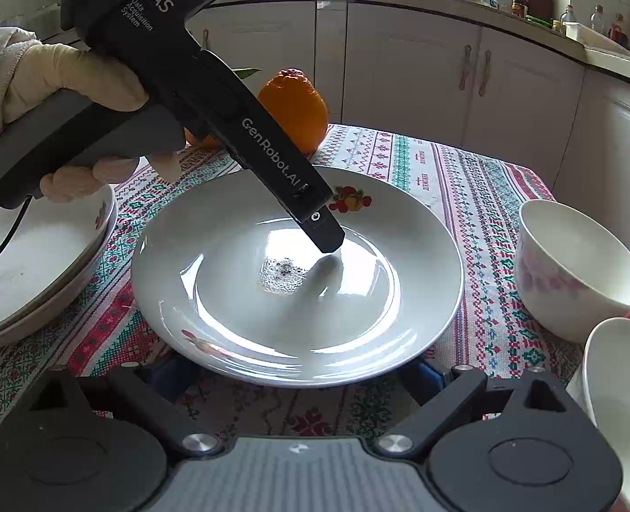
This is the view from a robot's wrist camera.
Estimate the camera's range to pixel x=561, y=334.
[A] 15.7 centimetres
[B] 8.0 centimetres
[A] 15.7 centimetres
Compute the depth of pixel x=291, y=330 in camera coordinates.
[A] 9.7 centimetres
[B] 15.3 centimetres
[B] 15.3 centimetres
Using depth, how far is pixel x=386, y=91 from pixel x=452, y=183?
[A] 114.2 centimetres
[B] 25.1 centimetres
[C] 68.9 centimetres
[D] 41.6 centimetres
[C] 68.9 centimetres
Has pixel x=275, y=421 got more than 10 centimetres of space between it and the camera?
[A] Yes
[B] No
[A] Yes
